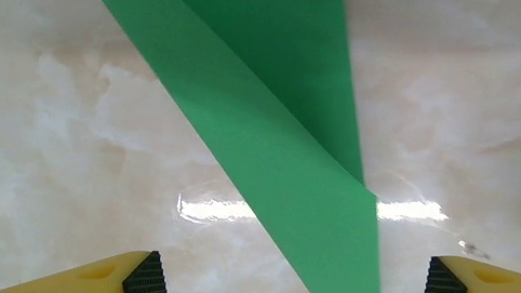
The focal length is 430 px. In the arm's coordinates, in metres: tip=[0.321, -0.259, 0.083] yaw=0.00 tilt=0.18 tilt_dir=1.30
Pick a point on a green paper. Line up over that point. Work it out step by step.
Green paper: pixel (317, 212)
Where the gripper would land: (287, 161)
Gap right in the picture ≈ 0.011 m
Gap up in the picture ≈ -0.022 m
Picture right, in the arm's axes = (cos(yaw), sin(yaw)) = (cos(0.00), sin(0.00)) = (1.000, 0.000)
Picture up, in the arm's axes = (-sin(yaw), cos(yaw)) = (0.000, 1.000)
Move = gap right × picture right + gap up × picture up = 0.011 × (1.000, 0.000) + (-0.022) × (0.000, 1.000) = (0.011, -0.022) m
New position = tip + move = (0.321, -0.259) + (0.011, -0.022) = (0.332, -0.281) m
Distance to move = √(0.011² + (-0.022)²) = 0.025 m
Lined up before moving (within 0.02 m)? 0.025 ≥ 0.02, so no
